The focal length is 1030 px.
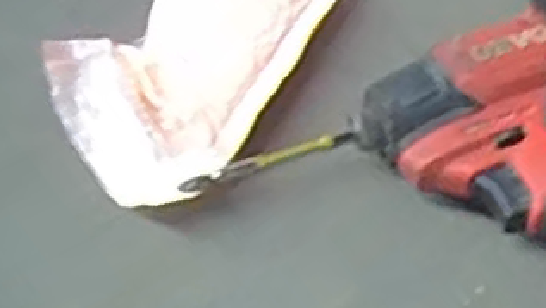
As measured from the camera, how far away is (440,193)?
1.509 ft

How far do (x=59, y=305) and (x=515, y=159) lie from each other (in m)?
0.213

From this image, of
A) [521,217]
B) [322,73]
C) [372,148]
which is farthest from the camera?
[322,73]

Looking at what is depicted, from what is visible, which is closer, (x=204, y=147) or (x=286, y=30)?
(x=204, y=147)

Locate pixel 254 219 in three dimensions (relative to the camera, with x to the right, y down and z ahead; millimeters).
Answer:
(-9, 31, 490)

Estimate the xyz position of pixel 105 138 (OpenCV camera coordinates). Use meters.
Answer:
(-0.080, -0.007, 0.500)

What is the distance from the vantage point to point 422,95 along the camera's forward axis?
0.464 m

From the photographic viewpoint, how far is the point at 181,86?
510mm

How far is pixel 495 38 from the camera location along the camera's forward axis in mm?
472

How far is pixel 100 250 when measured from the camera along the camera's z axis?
485 millimetres

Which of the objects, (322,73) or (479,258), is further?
(322,73)

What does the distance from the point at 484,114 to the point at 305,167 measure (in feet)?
0.311

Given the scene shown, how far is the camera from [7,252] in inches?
19.26

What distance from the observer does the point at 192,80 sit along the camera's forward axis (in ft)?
1.686

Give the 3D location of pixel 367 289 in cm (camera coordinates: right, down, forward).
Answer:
(4.2, 6.0, 45.1)

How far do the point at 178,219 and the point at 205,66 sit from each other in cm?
8.5

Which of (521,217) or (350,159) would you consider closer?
(521,217)

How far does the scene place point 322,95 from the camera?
0.525 meters

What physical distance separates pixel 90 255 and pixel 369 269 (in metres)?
0.130

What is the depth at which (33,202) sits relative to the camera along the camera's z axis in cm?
51.6

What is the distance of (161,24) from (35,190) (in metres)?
0.107

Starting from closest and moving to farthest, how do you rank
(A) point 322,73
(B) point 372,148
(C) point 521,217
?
(C) point 521,217 → (B) point 372,148 → (A) point 322,73

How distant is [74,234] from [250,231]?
3.32 inches
